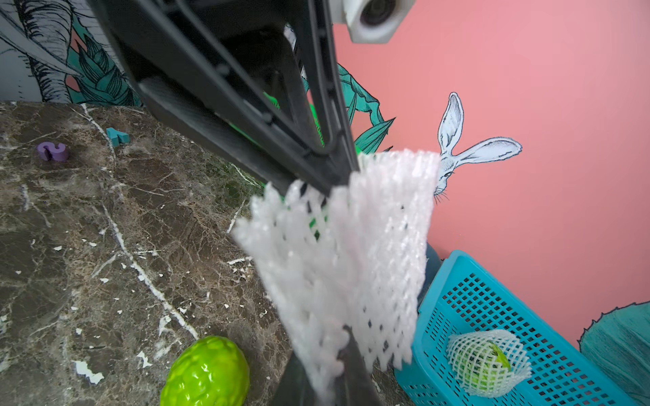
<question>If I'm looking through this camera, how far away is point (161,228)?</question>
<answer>About 13.6 inches from the camera.</answer>
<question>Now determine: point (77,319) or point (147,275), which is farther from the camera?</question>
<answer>point (147,275)</answer>
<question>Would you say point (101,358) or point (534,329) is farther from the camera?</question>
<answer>Point (534,329), I'd say.</answer>
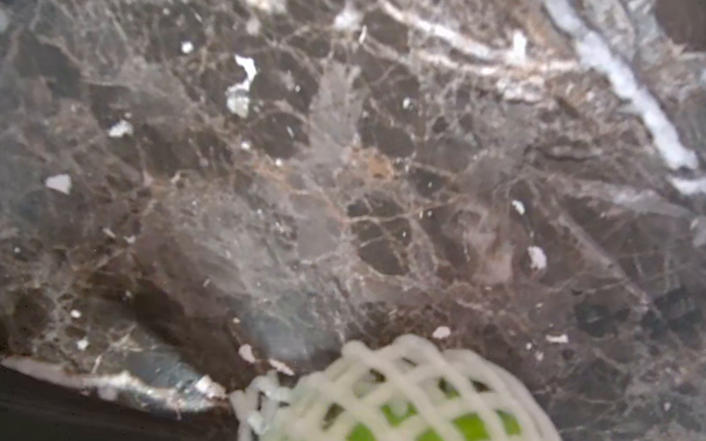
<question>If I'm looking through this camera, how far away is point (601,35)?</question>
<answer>About 4.8 inches from the camera.</answer>
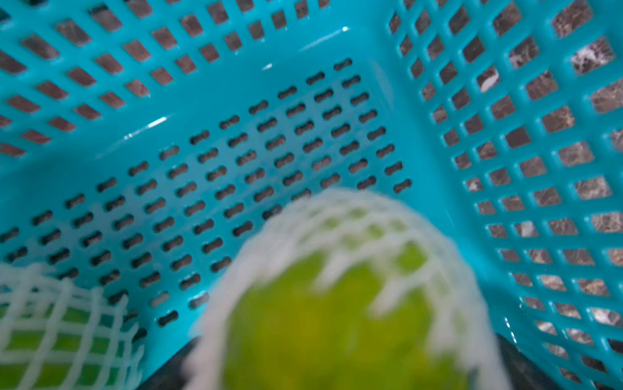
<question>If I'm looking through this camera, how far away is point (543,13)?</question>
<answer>About 2.6 inches from the camera.</answer>
